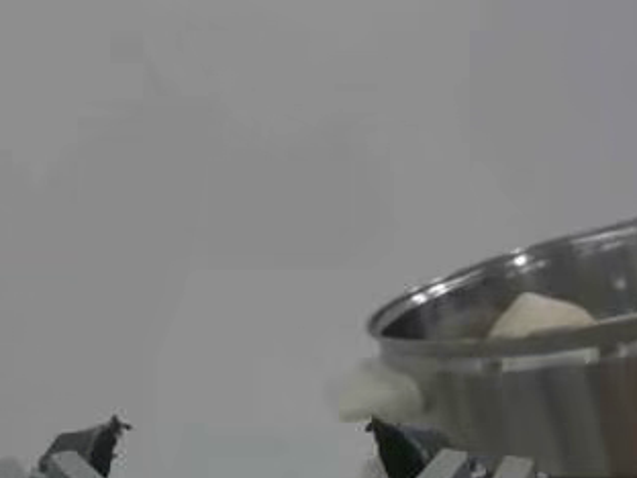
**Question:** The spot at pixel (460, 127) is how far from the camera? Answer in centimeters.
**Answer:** 77.3 cm

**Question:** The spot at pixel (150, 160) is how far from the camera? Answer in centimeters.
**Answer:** 68.2 cm

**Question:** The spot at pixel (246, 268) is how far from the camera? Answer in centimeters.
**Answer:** 70.8 cm

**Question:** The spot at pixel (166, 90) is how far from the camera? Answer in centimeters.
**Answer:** 68.4 cm

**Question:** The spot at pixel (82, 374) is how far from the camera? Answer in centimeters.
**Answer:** 66.9 cm

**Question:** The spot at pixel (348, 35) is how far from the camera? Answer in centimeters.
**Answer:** 73.3 cm

